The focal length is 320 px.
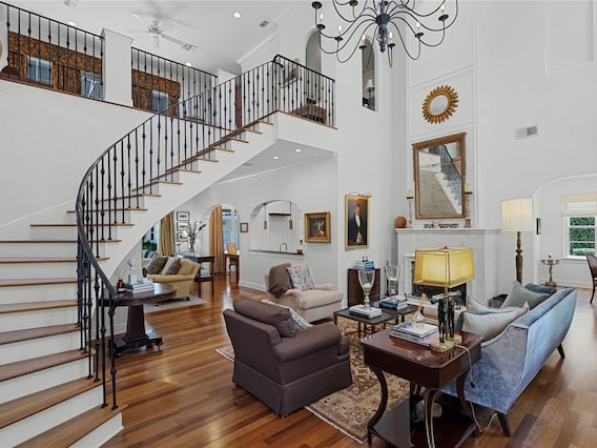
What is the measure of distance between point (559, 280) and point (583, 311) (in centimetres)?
320

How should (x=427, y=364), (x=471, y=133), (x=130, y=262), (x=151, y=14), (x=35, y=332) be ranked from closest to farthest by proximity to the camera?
1. (x=427, y=364)
2. (x=35, y=332)
3. (x=130, y=262)
4. (x=471, y=133)
5. (x=151, y=14)

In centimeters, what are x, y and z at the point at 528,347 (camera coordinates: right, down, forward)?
(163, 88, 220)

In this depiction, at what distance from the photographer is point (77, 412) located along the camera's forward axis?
2.35 metres

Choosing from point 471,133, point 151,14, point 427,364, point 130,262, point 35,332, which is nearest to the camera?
point 427,364

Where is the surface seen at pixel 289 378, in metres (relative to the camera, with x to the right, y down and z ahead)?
(-0.07, 1.28, 2.66)

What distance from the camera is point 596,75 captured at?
4725mm

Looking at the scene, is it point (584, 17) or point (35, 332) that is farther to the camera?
point (584, 17)

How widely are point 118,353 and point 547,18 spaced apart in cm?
823

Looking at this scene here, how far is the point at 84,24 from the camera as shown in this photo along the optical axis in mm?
7198

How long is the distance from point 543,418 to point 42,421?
3.71 meters

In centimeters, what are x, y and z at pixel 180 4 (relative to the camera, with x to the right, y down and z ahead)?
(-237, -441, 649)

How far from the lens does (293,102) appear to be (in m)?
6.87

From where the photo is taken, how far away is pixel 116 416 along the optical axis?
96.3 inches

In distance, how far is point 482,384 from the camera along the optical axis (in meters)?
2.38

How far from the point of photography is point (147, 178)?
5609 millimetres

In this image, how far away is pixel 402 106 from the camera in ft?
22.9

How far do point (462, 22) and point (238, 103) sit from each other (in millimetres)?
5407

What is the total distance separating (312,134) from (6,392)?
195 inches

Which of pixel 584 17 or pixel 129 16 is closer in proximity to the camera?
pixel 584 17

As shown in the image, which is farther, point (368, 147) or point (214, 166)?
point (368, 147)

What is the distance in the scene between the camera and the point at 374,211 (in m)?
6.78

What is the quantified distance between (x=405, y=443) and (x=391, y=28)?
7.95 metres
